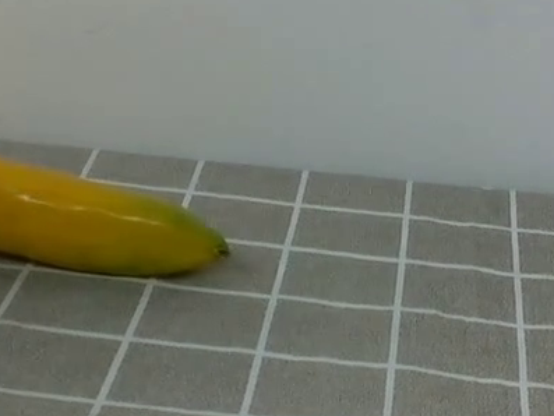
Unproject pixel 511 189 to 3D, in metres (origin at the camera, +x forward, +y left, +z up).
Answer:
(0.601, -0.112, 0.009)

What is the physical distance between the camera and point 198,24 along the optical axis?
1.911 feet

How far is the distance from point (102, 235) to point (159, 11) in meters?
0.132

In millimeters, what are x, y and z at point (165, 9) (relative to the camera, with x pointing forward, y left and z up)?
(581, 49, 88)

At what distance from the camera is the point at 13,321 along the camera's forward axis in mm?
474

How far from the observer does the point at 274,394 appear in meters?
0.436

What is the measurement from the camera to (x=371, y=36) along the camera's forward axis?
0.574 m

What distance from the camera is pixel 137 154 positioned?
0.616 meters

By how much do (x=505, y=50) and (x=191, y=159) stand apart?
15.5 centimetres

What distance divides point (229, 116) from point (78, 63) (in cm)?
7.2

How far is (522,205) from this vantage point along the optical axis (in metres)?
0.579

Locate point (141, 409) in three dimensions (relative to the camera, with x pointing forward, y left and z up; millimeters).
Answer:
(427, 46, -68)

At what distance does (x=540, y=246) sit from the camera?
545 millimetres

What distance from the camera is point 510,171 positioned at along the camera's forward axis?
598 mm

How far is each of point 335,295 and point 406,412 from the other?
82 mm

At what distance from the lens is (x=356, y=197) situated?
0.581 metres

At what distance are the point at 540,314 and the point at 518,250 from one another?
0.171ft

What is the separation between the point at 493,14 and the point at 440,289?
133 millimetres
